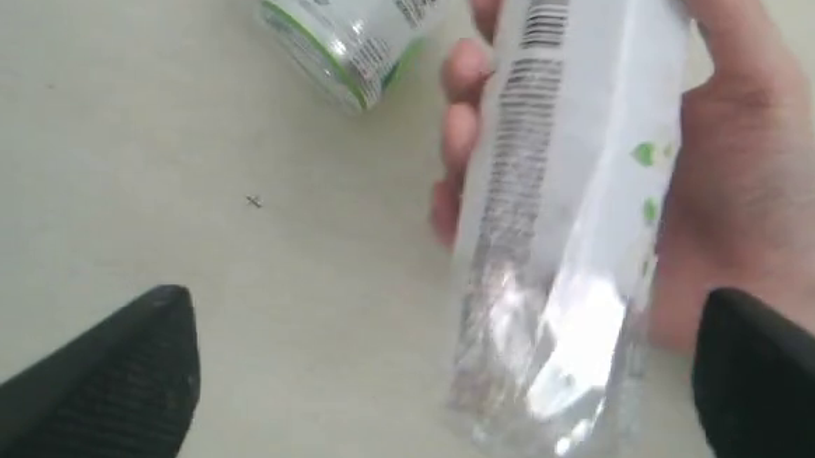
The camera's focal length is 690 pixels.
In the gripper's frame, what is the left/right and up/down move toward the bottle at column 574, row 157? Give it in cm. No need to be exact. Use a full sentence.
To center the bottle at column 574, row 157 on the tool axis, the gripper moves 3 centimeters right and 1 centimeter up.

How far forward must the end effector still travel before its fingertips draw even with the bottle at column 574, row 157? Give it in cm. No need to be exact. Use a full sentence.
Measured along the approach axis, the fingertips are short of the bottle at column 574, row 157 by 6 centimeters.

